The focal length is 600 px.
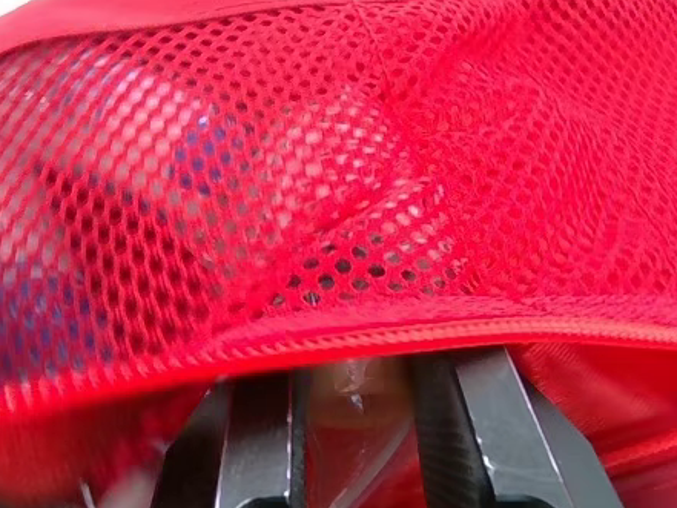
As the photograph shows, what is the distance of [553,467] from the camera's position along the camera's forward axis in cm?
6.2

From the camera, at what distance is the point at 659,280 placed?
10.9cm

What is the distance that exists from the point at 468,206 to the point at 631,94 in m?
0.070

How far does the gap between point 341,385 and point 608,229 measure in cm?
6.5

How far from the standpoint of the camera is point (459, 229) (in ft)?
0.328

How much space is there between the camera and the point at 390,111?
4.52 inches

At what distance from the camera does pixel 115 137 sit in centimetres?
10.3

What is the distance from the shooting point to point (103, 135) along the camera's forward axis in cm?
10.4

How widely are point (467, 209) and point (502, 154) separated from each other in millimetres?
19

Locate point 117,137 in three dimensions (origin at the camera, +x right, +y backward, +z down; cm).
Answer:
(-3.9, -10.3, -2.0)

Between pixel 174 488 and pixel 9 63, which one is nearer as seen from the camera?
pixel 174 488

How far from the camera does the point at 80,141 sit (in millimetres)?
103

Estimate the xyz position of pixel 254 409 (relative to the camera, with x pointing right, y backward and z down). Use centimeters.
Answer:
(-1.0, -6.8, 1.8)

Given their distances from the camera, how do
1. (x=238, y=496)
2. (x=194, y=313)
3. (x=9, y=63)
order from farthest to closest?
(x=9, y=63)
(x=194, y=313)
(x=238, y=496)

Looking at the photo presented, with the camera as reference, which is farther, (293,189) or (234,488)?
(293,189)

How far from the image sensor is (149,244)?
92mm

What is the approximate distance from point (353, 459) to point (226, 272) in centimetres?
3.4

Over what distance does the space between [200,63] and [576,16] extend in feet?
0.314

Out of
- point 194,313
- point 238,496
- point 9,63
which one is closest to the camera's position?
point 238,496

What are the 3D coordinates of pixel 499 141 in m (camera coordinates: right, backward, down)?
(0.031, -0.119, -0.021)

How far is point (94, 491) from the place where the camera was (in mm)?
78
